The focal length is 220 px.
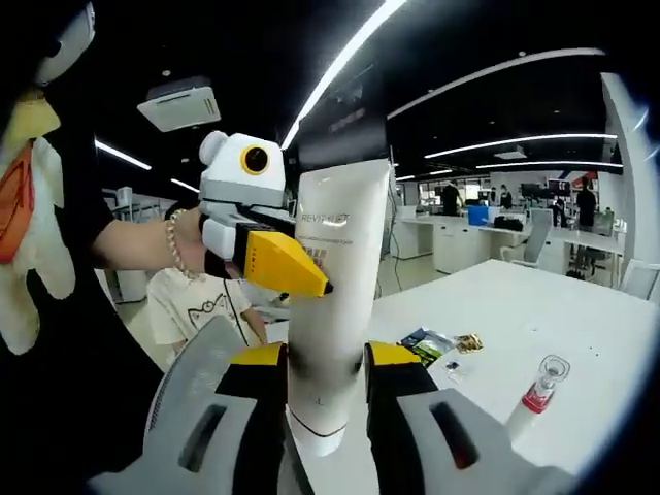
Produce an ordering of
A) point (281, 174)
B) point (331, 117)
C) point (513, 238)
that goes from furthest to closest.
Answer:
point (513, 238) → point (331, 117) → point (281, 174)

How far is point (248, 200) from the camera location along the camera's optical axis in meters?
0.18

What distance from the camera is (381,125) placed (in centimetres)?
55.2

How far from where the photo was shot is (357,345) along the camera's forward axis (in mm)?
101

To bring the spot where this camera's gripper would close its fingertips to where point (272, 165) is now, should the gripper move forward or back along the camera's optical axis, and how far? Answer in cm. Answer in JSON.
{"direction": "forward", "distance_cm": 5.7}

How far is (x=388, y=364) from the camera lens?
8.3 cm

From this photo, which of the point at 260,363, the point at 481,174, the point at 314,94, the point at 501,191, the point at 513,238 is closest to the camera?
the point at 260,363

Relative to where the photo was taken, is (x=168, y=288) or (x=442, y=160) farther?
(x=442, y=160)

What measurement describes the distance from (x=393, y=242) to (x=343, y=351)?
12.591ft

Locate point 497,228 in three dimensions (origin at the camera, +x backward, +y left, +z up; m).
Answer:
(-1.958, -1.984, 0.232)

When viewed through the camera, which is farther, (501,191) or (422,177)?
(422,177)

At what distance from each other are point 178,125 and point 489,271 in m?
3.69

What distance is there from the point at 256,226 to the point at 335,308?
6.4 cm

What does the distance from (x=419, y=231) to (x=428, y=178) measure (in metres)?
2.44

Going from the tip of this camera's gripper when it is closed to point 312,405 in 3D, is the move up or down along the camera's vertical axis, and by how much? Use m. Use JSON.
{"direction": "down", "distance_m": 0.030}

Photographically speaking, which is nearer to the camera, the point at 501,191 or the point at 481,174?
the point at 501,191

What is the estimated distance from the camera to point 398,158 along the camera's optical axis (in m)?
5.16

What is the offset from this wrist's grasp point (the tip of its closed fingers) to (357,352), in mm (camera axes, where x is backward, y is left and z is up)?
(26, -4, 3)

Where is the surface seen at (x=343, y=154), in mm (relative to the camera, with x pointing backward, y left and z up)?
(-722, -61, 334)

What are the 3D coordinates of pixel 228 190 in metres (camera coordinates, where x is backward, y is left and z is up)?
(-0.165, 0.082, 0.048)

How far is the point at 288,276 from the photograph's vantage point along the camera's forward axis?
0.10m

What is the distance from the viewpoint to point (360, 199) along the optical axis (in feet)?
0.29

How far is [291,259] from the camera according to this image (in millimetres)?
95

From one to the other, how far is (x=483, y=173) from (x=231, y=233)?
6.57 meters

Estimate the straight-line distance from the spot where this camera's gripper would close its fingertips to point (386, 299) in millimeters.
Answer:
623

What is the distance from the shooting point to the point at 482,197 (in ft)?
15.46

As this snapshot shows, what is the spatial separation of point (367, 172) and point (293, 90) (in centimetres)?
313.1
